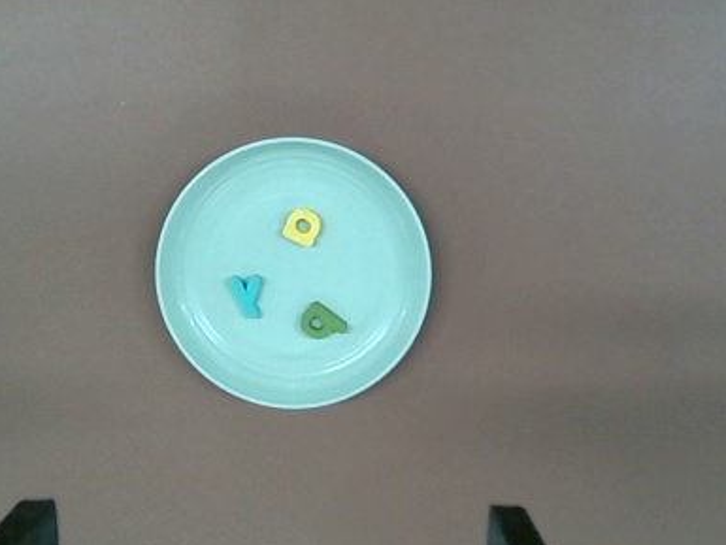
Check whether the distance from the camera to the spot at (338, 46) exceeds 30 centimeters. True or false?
True
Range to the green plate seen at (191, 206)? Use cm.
52
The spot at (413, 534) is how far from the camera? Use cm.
59
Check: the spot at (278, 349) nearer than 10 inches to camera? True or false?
False
